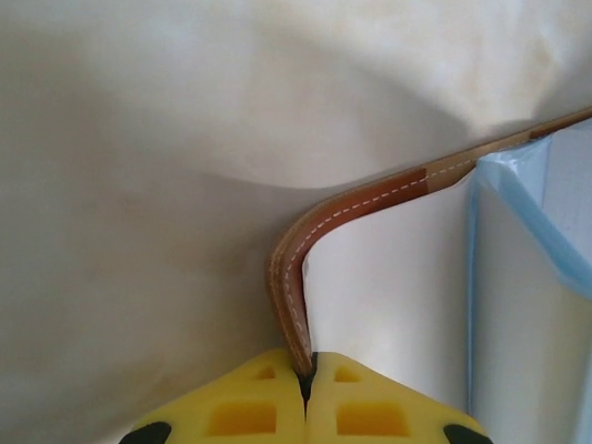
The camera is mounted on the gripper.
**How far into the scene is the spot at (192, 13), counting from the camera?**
7.3 centimeters

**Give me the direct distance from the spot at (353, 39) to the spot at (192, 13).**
3.4 centimeters

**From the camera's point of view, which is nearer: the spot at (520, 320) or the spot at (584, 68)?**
the spot at (520, 320)

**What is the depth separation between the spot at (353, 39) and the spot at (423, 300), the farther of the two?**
3.5 centimeters

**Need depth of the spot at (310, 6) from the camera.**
8.3 centimeters

